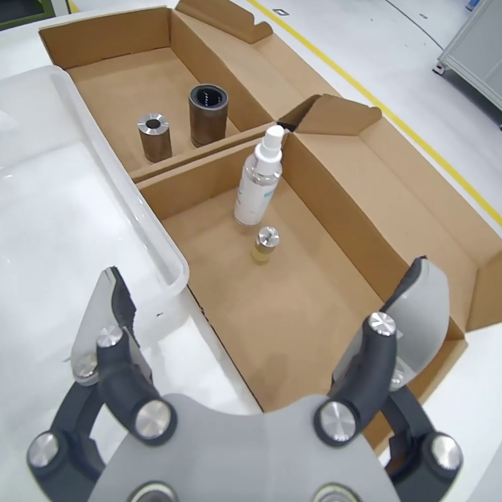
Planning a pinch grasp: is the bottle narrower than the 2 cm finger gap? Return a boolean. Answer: false
